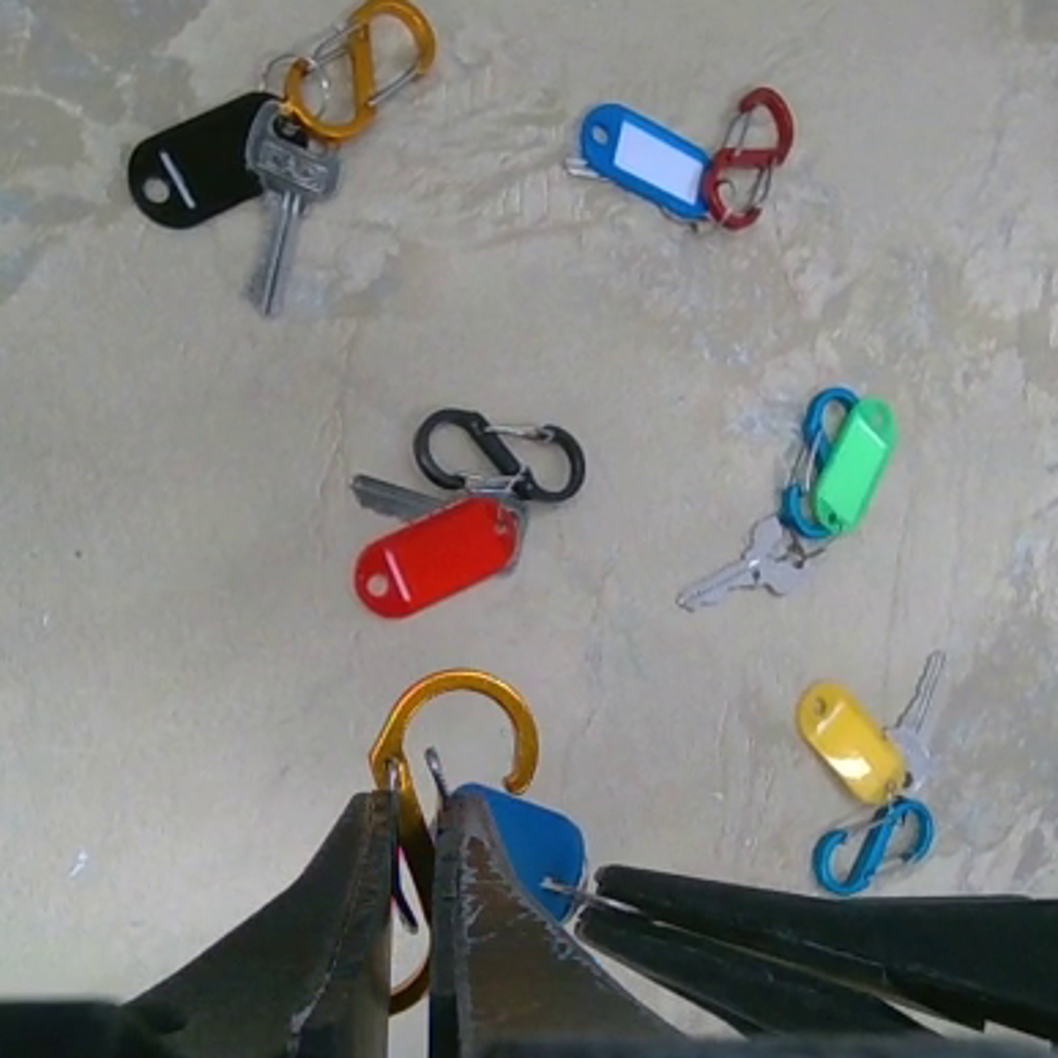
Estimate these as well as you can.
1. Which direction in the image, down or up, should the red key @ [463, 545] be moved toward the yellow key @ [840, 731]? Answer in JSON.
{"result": "down"}
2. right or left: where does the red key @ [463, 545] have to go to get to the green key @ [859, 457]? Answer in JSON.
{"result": "right"}
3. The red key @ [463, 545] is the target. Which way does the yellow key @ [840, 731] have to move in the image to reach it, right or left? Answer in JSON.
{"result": "left"}
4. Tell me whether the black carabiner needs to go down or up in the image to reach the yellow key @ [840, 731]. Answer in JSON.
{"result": "down"}
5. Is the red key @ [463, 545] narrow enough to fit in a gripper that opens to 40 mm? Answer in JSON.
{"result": true}
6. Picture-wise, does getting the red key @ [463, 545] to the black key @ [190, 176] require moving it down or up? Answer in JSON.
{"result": "up"}
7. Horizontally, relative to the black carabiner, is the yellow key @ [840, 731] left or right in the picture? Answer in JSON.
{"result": "right"}
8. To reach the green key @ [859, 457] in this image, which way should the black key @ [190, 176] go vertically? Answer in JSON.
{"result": "down"}
